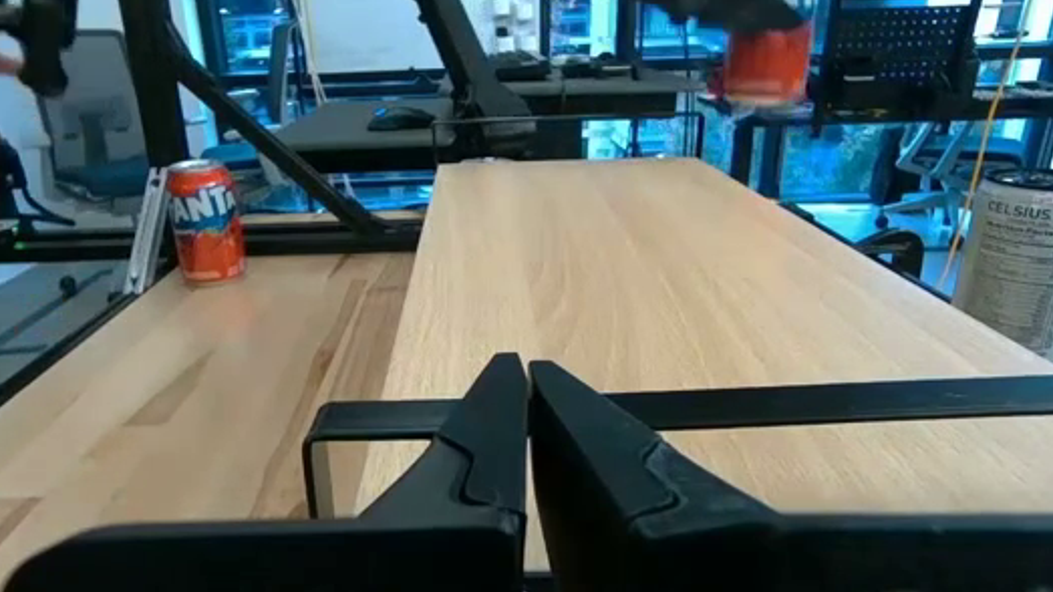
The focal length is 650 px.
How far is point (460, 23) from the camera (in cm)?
74.6
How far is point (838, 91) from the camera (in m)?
1.92
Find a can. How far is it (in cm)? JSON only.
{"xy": [1039, 206], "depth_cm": 34.2}
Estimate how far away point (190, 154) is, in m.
0.73
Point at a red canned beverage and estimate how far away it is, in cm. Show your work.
Location: (204, 212)
Opposite edges: (195, 159), (216, 280)
Apparent size = sqrt((216 - 195)**2 + (280 - 159)**2) = 123 px
Real size ~ 12.8 cm
Depth = focal length * real size / apparent size = 650 * 12.8 / 123 = 67.6 cm
